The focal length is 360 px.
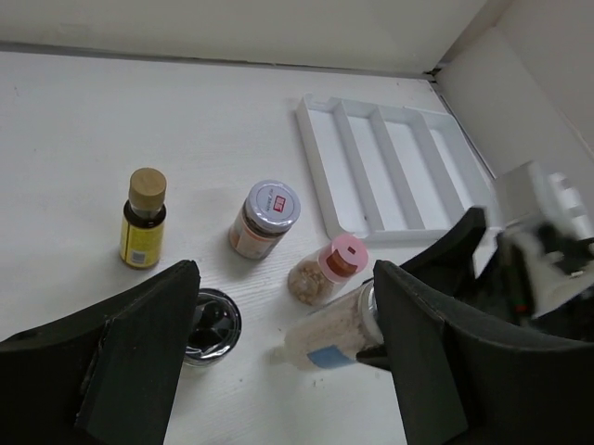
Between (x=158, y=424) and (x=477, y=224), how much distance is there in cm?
22.5

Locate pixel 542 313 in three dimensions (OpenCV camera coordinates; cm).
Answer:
(13.1, 4.6, 19.4)

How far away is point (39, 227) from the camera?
1.253 ft

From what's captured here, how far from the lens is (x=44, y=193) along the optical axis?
0.40 meters

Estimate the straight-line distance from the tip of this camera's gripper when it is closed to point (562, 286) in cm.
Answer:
15.2

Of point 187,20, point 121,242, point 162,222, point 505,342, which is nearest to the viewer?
point 505,342

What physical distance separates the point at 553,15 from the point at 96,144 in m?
0.85

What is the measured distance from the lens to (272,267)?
0.47 meters

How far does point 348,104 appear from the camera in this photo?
2.144ft

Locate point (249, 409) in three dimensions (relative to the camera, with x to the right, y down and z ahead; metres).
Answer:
(-0.053, 0.192, 0.382)

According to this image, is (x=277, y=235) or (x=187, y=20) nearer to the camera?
(x=277, y=235)

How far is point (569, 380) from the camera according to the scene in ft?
0.16

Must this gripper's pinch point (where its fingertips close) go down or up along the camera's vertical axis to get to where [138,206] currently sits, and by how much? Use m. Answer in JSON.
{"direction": "up", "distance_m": 0.034}

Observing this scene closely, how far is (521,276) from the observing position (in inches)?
8.39

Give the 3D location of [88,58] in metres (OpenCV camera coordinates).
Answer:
(-0.298, -0.239, 0.508)

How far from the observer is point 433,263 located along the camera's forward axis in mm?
273

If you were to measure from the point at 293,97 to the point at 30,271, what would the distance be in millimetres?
472

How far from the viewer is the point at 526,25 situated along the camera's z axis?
2.450ft

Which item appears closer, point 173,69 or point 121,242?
point 121,242

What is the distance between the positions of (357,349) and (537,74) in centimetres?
75.5

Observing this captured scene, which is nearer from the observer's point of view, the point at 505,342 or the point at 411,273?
the point at 505,342

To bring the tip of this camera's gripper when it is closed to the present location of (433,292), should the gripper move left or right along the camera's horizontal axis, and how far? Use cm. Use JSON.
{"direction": "right", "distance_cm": 4.5}

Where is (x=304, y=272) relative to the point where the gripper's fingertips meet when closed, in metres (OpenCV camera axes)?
(0.012, 0.038, 0.296)

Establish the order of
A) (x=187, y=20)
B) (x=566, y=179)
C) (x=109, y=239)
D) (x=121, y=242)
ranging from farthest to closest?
1. (x=566, y=179)
2. (x=187, y=20)
3. (x=109, y=239)
4. (x=121, y=242)

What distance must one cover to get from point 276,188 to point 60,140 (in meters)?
0.27

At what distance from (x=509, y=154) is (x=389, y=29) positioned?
37.7 cm

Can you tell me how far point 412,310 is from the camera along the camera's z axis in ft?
0.34
